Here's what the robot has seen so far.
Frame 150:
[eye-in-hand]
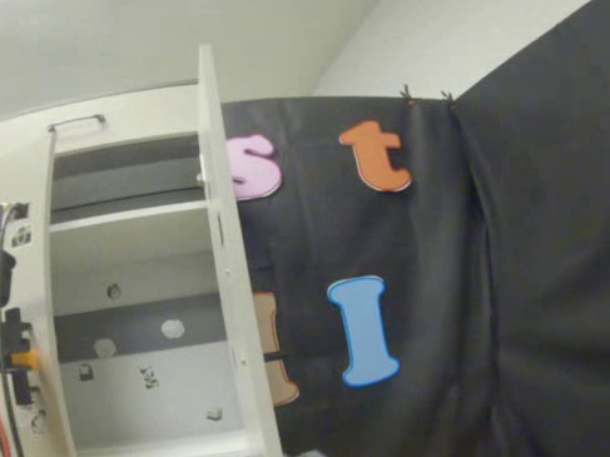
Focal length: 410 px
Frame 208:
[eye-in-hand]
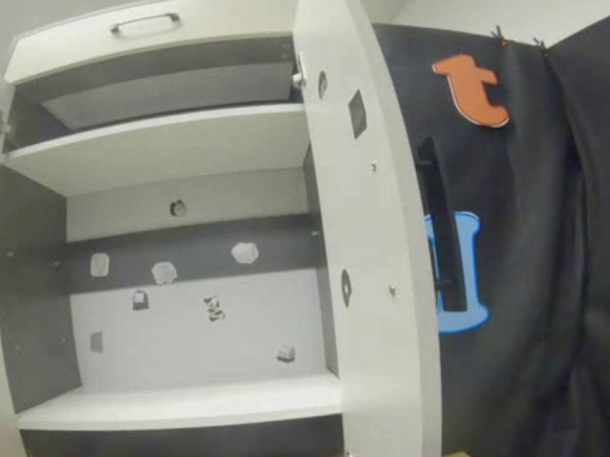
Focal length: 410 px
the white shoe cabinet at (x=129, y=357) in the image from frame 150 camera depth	0.775 m
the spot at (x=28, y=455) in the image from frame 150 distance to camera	0.361 m
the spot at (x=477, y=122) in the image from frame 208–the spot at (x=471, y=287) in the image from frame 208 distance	0.482 m
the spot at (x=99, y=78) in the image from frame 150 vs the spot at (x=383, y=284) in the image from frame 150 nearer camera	the spot at (x=383, y=284) in the image from frame 150
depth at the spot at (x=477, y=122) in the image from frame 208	0.948 m
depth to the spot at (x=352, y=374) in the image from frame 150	0.941 m
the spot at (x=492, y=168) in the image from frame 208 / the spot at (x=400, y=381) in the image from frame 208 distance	0.846 m
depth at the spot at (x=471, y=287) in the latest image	0.877 m
